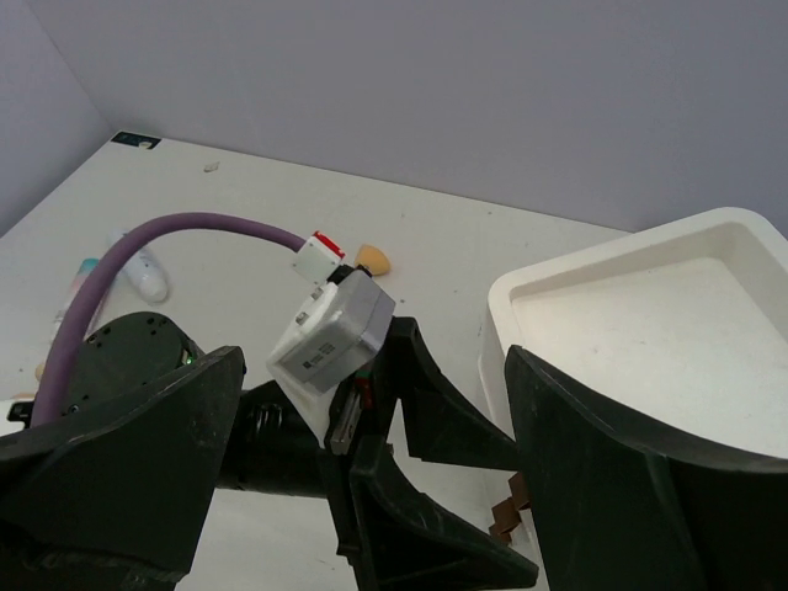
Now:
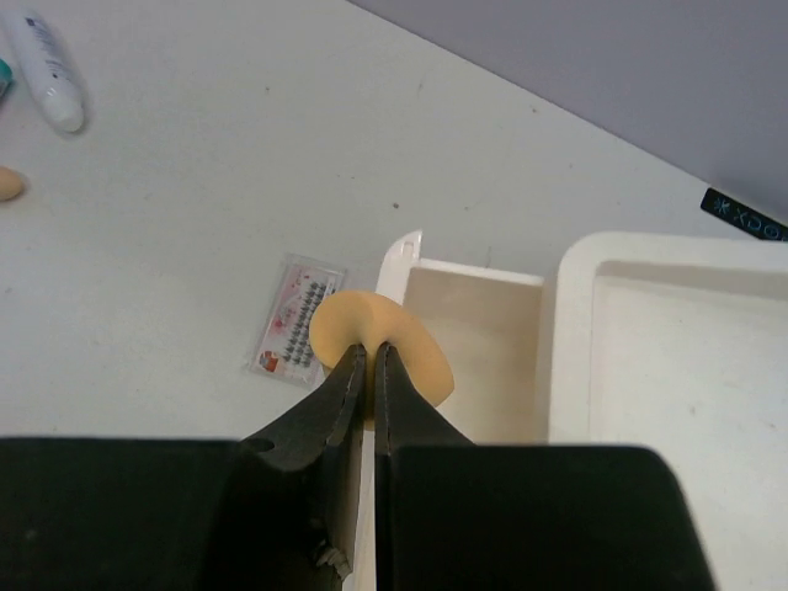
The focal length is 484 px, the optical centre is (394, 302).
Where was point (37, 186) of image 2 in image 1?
hidden
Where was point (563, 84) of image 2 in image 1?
[505, 190]
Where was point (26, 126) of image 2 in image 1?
[127, 304]
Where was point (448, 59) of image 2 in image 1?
[419, 193]
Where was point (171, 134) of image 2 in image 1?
[229, 287]
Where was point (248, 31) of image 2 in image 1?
[272, 207]
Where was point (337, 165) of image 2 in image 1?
hidden
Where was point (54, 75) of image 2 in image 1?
[146, 265]
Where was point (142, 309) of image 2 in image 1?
hidden
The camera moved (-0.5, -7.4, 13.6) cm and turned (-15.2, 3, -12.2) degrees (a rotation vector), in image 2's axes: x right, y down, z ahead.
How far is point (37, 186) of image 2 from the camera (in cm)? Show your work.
Match in image 1: hidden, so can't triangulate
Depth by eye ≈ 48.7 cm
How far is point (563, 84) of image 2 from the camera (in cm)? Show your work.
Match in image 1: (505, 190)
Lens distortion: small
Without the rotation = (505, 190) rotated by (15.2, -3, 12.2) degrees = (525, 73)
Shift in x = 525 - 563 = -38 px
Pixels from centre = 525 - 394 = 131 px
Depth = (focal length · move right - pixels from centre · move ahead) / shift = (484 · (-0.5) - 131 · 13.6) / (-38) = (-242 - 1781.6) / (-38) = -2023.6 / (-38) = 53.3 cm
